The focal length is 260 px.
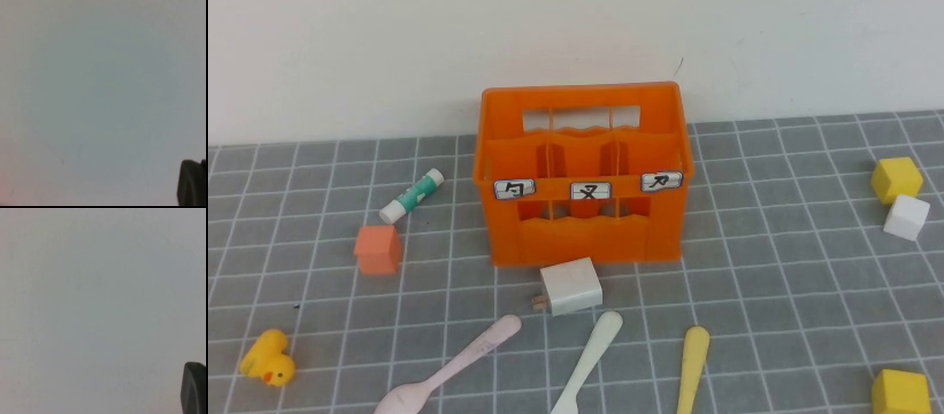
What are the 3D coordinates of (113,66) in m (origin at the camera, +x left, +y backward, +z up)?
(-0.024, -0.600, 0.083)

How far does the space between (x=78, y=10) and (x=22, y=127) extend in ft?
0.962

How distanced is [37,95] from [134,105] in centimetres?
22.5

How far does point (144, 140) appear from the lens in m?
0.628

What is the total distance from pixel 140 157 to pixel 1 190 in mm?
348

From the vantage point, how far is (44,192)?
0.631 meters

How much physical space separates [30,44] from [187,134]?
42.3cm

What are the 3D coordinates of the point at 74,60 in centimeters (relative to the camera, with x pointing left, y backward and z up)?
(6.5, -58.9, 9.7)

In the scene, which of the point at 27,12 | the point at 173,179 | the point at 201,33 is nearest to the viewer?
the point at 27,12

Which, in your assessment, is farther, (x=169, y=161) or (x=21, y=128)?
(x=169, y=161)

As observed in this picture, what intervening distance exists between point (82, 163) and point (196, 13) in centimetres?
43.4

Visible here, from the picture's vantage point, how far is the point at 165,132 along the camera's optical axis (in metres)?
0.632

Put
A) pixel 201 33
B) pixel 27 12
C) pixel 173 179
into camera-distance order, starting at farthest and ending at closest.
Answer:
pixel 173 179, pixel 201 33, pixel 27 12

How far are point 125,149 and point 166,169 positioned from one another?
11.3 centimetres

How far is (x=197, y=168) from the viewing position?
104 millimetres

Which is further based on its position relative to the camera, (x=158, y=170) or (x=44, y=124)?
(x=158, y=170)

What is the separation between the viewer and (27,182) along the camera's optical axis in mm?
624

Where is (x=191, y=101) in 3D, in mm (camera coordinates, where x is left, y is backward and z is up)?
(-210, -629, 3)

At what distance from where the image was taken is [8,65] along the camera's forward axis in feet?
1.901

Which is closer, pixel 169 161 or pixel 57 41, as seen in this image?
pixel 57 41

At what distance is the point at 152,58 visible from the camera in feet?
1.988

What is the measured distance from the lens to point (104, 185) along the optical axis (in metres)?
0.639

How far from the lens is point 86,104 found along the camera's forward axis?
0.602 meters
